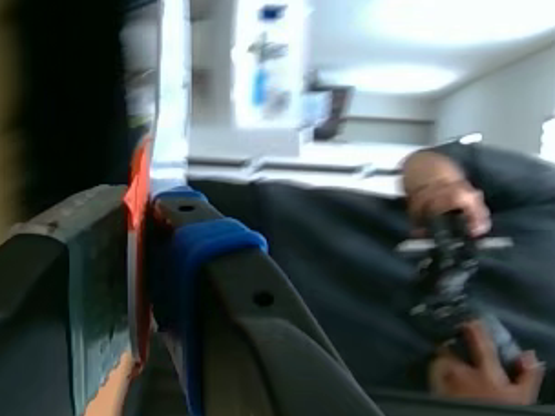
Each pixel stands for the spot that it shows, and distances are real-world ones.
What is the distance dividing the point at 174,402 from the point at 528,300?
1.871 ft

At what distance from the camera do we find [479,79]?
10.508ft

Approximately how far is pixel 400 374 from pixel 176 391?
34.9 centimetres

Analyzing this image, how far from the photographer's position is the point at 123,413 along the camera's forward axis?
74.1cm

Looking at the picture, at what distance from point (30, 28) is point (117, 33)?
0.127 feet

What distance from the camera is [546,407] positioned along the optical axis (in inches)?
33.57

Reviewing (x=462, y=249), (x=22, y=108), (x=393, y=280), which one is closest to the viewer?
(x=22, y=108)

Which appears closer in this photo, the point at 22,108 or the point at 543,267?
the point at 22,108

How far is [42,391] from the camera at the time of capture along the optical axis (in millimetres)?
86

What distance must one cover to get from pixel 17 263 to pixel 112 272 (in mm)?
20

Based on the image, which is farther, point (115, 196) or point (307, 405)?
point (115, 196)

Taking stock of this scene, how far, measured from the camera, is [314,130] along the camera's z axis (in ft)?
8.99

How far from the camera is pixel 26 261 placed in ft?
0.28

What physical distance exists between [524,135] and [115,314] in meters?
2.89

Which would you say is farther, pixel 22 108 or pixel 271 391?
pixel 22 108

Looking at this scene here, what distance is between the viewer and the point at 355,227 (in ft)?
3.58

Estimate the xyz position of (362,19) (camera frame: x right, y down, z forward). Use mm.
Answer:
(327, -739, 2819)

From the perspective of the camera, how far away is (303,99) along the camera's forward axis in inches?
103.18

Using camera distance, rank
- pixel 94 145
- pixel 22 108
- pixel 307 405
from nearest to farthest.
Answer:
pixel 307 405
pixel 22 108
pixel 94 145

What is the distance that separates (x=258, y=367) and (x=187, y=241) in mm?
26

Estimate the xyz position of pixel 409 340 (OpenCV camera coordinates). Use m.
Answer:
(0.185, 0.188, 1.036)

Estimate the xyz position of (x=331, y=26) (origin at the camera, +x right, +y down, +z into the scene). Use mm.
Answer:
(210, -725, 2867)

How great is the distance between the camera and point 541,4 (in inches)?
103.73
